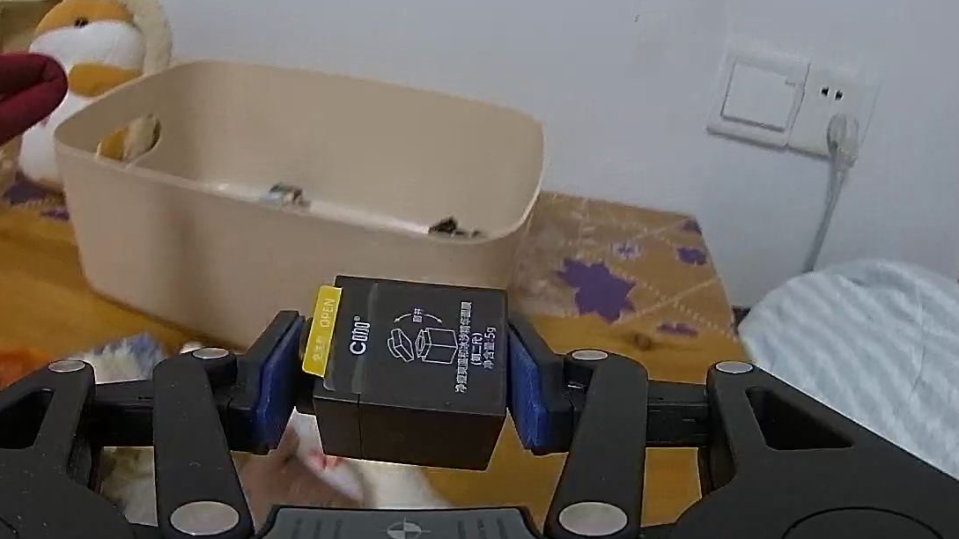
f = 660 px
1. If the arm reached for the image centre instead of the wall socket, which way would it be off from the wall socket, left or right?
left
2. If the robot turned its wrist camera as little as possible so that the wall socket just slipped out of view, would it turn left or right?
left
